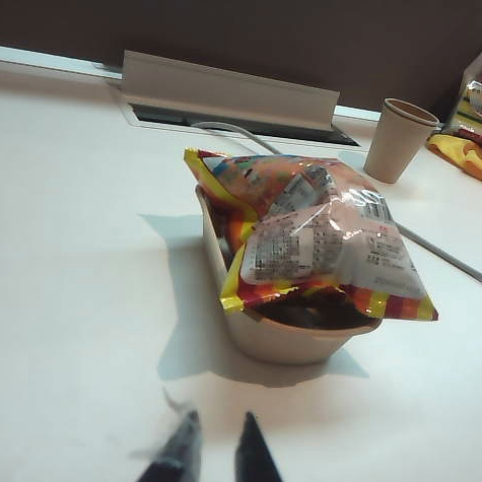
Relative to my fingers, the box seen at (x=286, y=334) is on my right.
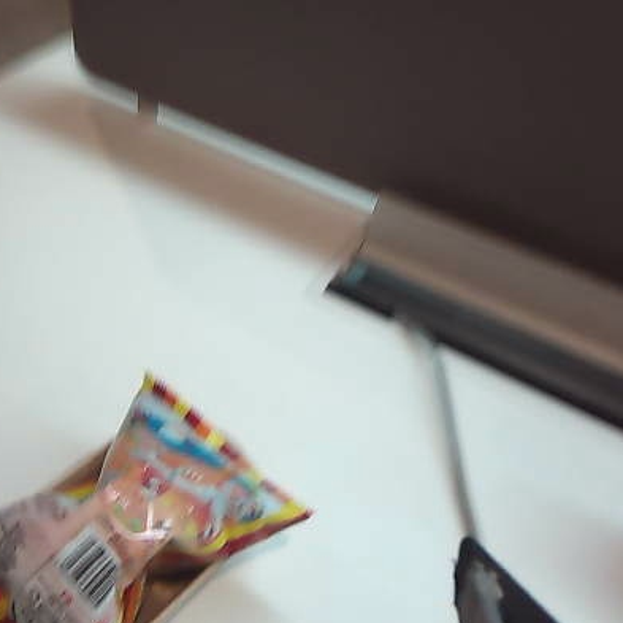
Relative to my fingers, the bag seen at (x=127, y=523) is on my left.
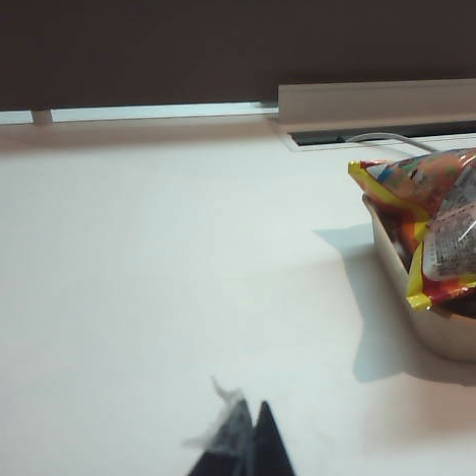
Relative to my fingers, the beige pulp-fibre box seen at (x=470, y=335) is on my right.
